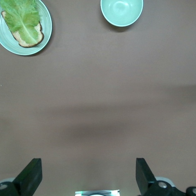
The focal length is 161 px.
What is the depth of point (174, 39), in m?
0.576
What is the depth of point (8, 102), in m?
0.610
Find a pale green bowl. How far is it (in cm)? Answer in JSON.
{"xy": [121, 11], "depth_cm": 54.1}
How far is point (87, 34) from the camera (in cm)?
56.6
